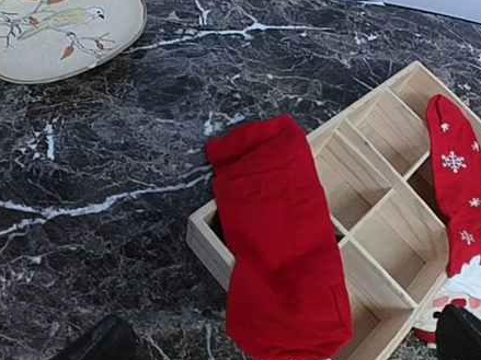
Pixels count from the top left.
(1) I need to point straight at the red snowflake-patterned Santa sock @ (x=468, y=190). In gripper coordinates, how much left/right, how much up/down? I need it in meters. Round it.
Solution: 0.17 meters to the right, then 0.08 meters down
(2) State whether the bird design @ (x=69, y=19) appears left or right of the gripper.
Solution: Left
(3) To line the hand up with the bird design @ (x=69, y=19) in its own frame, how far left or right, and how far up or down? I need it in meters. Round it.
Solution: 0.24 meters to the left, then 0.06 meters up
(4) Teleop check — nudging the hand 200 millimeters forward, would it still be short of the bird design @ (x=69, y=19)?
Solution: Yes
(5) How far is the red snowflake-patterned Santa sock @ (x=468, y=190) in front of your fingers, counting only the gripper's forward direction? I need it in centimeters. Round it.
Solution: 20 centimeters
